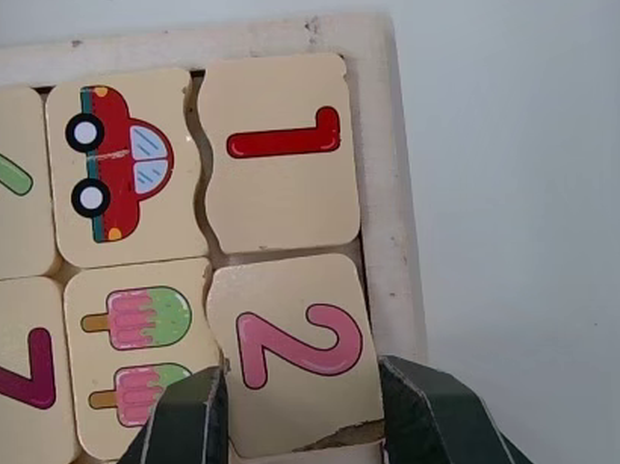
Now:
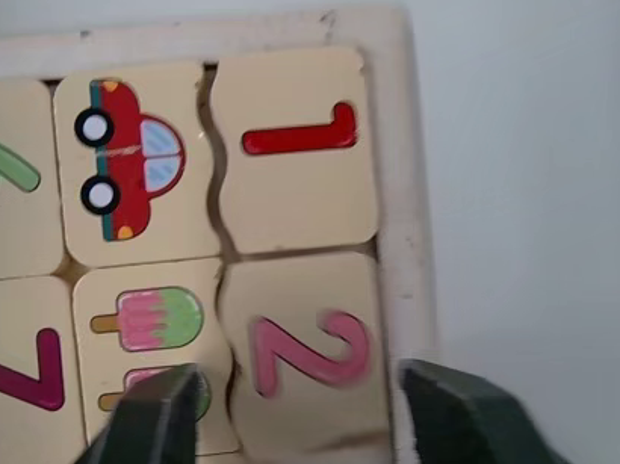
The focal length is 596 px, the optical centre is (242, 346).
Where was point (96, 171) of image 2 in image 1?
[86, 175]
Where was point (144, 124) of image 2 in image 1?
[133, 129]
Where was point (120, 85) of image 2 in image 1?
[109, 91]
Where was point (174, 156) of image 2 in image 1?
[162, 159]
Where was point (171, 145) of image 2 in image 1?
[159, 149]
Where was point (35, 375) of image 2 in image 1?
[27, 374]
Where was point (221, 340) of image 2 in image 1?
[209, 338]
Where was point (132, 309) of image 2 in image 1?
[121, 308]
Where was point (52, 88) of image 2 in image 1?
[44, 95]
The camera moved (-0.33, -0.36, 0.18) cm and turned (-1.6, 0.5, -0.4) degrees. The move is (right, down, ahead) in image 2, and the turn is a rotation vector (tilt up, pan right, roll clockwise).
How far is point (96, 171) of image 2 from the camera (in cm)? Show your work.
In image 1: (86, 175)
Lens distortion: small
Without the rotation = (86, 175) rotated by (1.6, -0.5, 0.4) degrees = (80, 155)
Parallax in x = 80 - 96 = -16 px
Pixels from centre = 80 - 242 = -162 px
Depth = (focal length * move right - pixels from centre * move ahead) / parallax = (596 * (-0.33) - (-162) * 0.18) / (-16) = (-196.68 - (-29.16)) / (-16) = -167.52 / (-16) = 10.5 cm
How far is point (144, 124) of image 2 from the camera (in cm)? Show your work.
In image 1: (133, 129)
Lens distortion: small
Without the rotation = (133, 129) rotated by (1.6, -0.5, 0.4) degrees = (128, 109)
Parallax in x = 128 - 144 = -16 px
Pixels from centre = 128 - 242 = -114 px
Depth = (focal length * move right - pixels from centre * move ahead) / parallax = (596 * (-0.33) - (-114) * 0.18) / (-16) = (-196.68 - (-20.52)) / (-16) = -176.16 / (-16) = 11.0 cm
